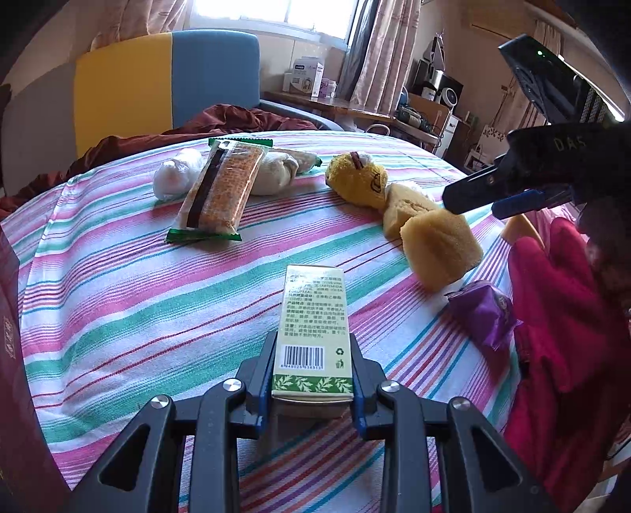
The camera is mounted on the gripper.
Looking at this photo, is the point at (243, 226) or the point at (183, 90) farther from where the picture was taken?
The point at (183, 90)
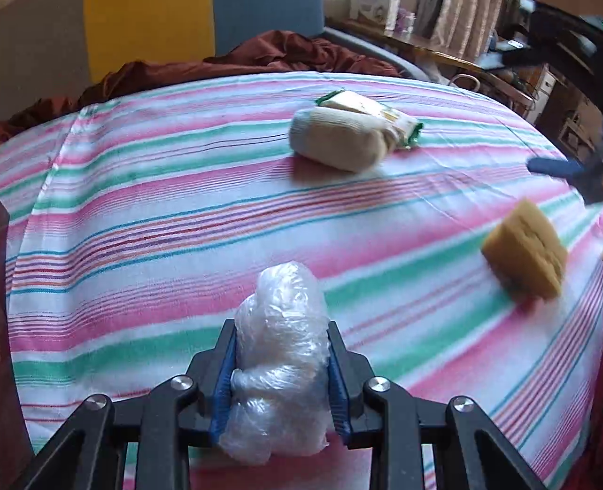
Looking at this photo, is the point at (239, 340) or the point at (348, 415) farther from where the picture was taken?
The point at (239, 340)
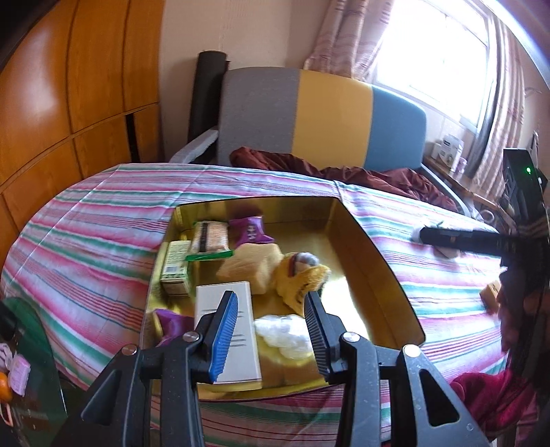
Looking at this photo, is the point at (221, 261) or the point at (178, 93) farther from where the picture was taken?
The point at (178, 93)
